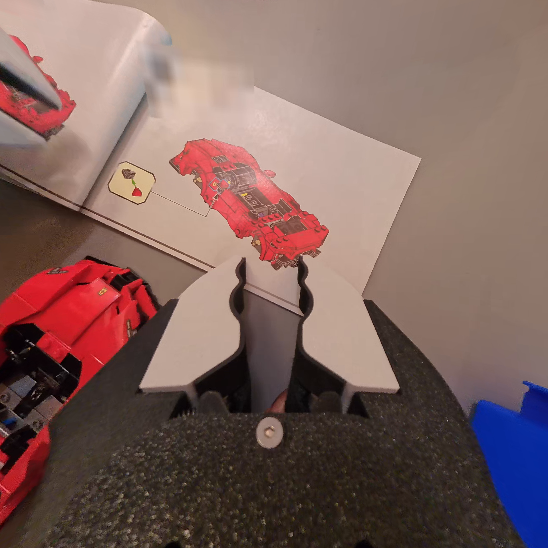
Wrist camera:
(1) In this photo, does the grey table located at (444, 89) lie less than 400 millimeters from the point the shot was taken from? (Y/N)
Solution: Y
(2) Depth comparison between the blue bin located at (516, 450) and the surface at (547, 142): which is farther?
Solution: I think the surface at (547, 142).
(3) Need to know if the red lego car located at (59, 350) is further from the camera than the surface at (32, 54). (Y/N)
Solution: N
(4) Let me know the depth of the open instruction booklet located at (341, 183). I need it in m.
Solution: I'd say 0.152 meters.
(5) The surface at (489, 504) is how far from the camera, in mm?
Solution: Roughly 44 millimeters.
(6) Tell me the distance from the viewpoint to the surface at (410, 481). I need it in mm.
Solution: About 43 millimeters from the camera.
